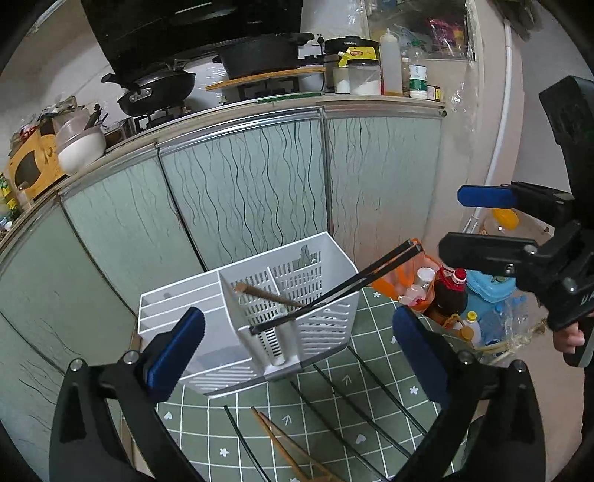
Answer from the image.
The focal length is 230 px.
(1) Roughly how much farther back than the red-capped bottle at 450,292 is the surface at 305,236? I need it in millimeters. Roughly is fine.
Solution: 183
(2) Next, the distance between the surface at 362,306 and the red-capped bottle at 450,292. I need it in millimeters. Roughly is fine.
Solution: 396
(3) Between the surface at 409,212 and the surface at 359,73, what's the distance? I need it in millimeters. Roughly is fine.
Solution: 525
(4) For this image, is the surface at 443,281 less than 300 millimeters away from the camera? Yes or no?
Solution: no
(5) Could you work out the distance between the surface at 385,182 and the surface at 443,281? I need it in millimeters. Roughly is fine.
Solution: 365
(6) 260 millimeters — is the surface at 363,167 closer than that to the camera? Yes or no?
Solution: no
